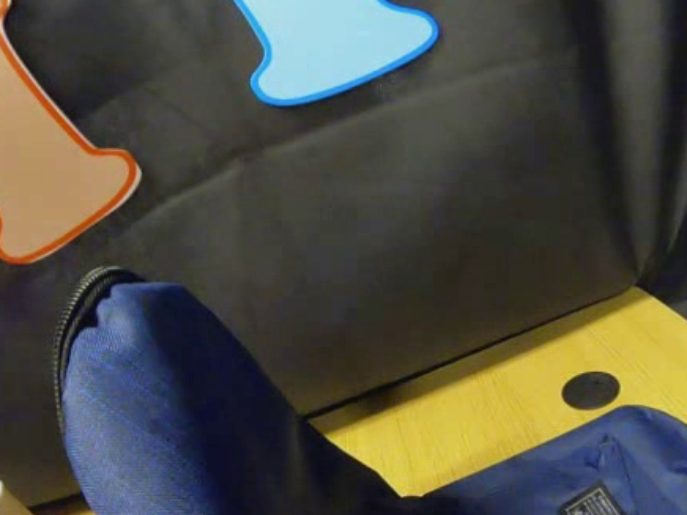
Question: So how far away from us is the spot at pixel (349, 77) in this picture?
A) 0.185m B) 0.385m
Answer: B) 0.385m

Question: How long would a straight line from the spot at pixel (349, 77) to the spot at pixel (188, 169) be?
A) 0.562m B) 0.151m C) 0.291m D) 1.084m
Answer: B) 0.151m

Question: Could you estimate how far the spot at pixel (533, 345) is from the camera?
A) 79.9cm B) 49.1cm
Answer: B) 49.1cm

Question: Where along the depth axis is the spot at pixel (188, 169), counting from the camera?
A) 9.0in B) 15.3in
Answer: B) 15.3in

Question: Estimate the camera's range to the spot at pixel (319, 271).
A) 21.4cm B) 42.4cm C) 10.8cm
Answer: B) 42.4cm

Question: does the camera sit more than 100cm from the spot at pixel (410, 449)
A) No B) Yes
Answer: A) No

